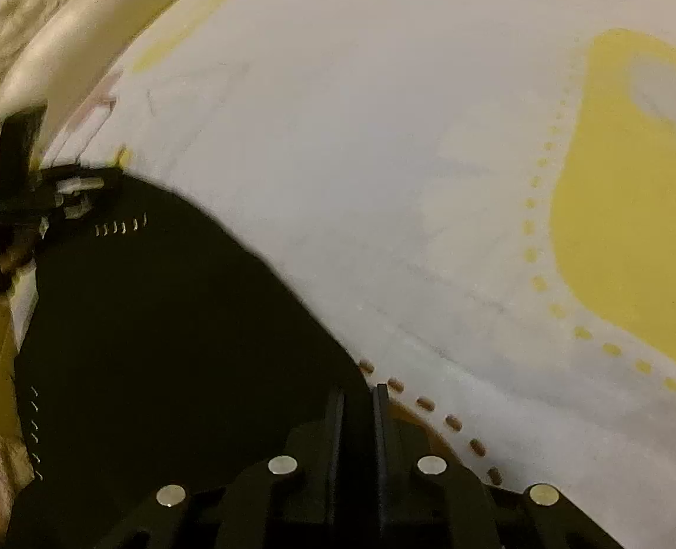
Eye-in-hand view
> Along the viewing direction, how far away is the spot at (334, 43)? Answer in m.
The depth is 0.265 meters.
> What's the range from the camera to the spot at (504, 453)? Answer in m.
Roughly 0.104 meters from the viewpoint.
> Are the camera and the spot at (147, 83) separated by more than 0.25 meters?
yes
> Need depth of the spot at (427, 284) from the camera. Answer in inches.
The spot at (427, 284) sits about 5.6 inches away.
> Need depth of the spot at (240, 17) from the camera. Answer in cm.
Its depth is about 45.4 centimeters.
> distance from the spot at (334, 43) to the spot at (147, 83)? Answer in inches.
They're about 18.8 inches apart.
